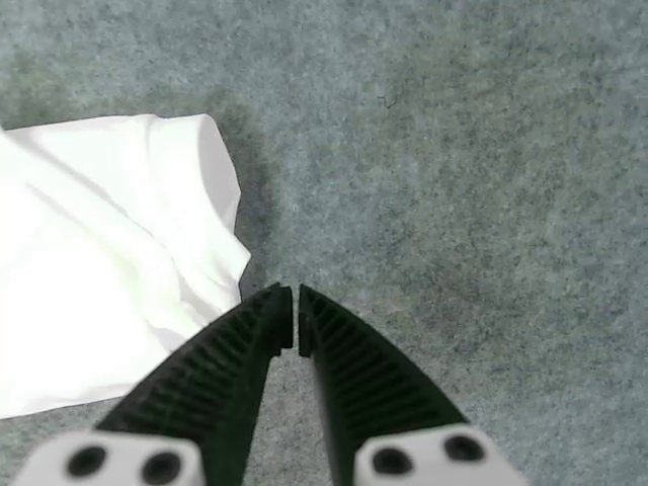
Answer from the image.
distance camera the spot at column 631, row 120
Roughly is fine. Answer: Approx. 0.17 m
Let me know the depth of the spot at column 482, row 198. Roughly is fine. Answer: Approx. 0.18 m
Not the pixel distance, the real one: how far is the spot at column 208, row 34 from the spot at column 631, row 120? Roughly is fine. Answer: Approx. 0.16 m
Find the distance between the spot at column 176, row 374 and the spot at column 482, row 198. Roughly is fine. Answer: Approx. 0.14 m
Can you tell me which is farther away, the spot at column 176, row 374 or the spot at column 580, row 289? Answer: The spot at column 580, row 289
